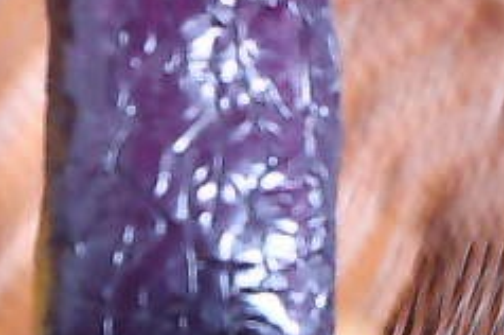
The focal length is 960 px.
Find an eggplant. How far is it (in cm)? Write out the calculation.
Pixel: (189, 170)
Edge pixels: (48, 187), (335, 196)
Size in the image = √((335 − 48)² + (196 − 187)²) = 287 px
Actual size ≈ 3.0 cm
Distance from the camera = focal length × actual size ÷ size in the image = 960 × 3.0 ÷ 287 = 10.0 cm
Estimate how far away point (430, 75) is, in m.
0.27
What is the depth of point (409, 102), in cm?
27.2
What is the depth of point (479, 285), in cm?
27.6
